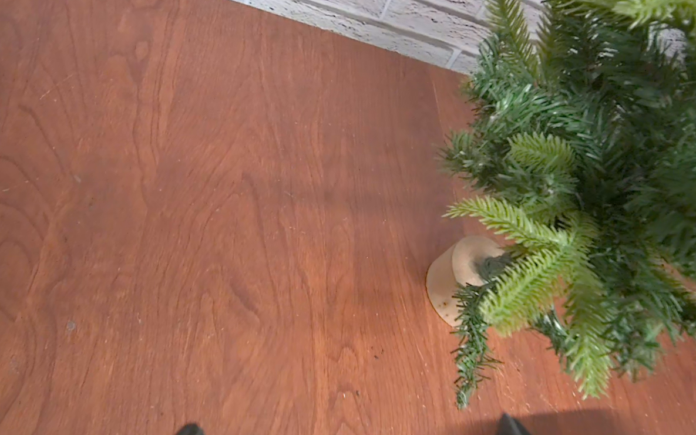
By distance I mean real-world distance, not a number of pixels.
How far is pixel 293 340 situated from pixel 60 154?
0.244m

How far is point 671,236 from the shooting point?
0.188 metres

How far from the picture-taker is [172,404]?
0.929 feet

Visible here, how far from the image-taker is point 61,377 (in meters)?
0.269

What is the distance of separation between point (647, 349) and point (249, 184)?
32.1 cm

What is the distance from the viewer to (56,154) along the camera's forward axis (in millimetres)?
334

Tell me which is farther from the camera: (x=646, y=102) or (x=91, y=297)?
(x=91, y=297)

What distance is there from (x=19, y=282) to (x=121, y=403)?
10.9 centimetres

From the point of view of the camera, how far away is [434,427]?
339 millimetres

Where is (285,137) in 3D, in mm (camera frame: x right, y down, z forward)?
(-67, -81, 423)

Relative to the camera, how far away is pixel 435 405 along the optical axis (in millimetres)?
347

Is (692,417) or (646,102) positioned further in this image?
(692,417)

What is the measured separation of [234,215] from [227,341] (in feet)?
0.345

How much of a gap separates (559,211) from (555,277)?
65 mm

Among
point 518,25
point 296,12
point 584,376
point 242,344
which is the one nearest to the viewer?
point 584,376

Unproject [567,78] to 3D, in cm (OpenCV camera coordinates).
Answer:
(14.3, -8.4, 25.3)

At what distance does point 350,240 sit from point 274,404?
0.153 m

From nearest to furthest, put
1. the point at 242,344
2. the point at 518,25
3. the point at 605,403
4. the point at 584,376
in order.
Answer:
the point at 584,376
the point at 518,25
the point at 242,344
the point at 605,403

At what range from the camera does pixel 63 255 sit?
301 millimetres

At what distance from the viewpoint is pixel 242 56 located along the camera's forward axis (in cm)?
45.4

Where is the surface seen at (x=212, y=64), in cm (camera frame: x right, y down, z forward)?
(-14.9, -15.8, 43.4)

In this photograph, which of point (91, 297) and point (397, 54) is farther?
point (397, 54)

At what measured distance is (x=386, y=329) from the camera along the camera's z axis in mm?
364
